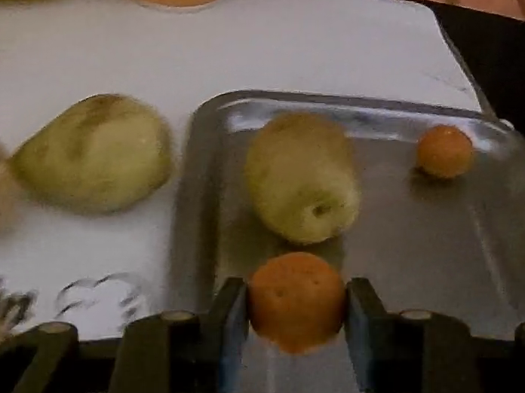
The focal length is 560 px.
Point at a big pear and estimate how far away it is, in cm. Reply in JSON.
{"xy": [95, 151], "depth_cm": 21.8}
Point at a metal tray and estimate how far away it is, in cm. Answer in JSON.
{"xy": [472, 237], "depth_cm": 27.6}
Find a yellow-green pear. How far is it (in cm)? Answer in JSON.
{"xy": [303, 184], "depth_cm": 23.0}
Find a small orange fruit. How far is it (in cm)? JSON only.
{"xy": [295, 298], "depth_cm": 14.1}
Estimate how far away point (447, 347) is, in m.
0.090
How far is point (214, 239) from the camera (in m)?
0.246
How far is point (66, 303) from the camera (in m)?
0.204
